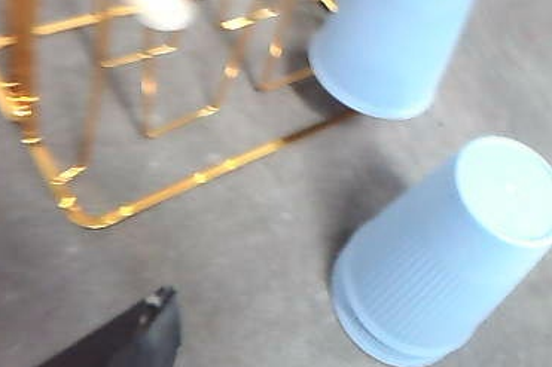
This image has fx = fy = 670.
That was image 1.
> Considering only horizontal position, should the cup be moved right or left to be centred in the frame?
left
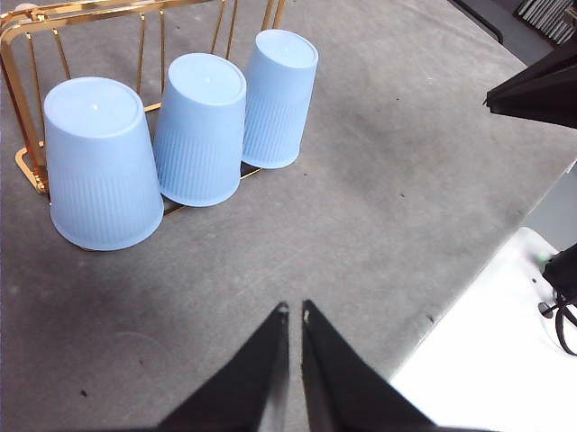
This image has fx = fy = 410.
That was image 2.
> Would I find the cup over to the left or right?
left
